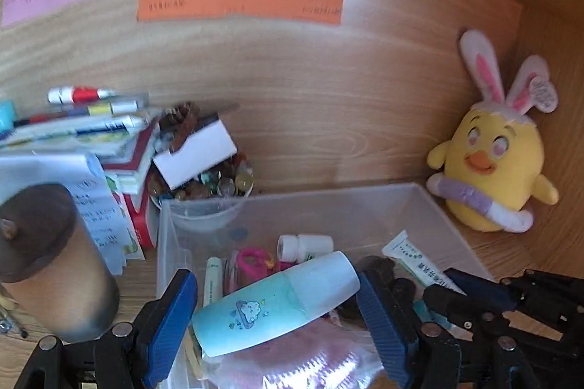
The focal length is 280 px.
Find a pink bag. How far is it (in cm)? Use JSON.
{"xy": [305, 377], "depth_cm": 10.6}
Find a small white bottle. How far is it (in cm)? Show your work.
Position in the image: (305, 245)
Opposite edges: (277, 248), (334, 248)
Span in the image = 334 - 277 = 57 px
Real span: about 5.4 cm
Depth = focal length * real span / span in the image = 280 * 5.4 / 57 = 26.5 cm
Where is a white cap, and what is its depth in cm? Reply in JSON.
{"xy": [330, 283], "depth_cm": 10.9}
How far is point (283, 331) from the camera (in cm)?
10.2
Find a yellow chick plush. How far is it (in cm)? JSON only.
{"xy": [492, 167], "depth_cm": 27.1}
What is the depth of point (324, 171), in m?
0.375
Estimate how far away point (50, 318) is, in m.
0.142
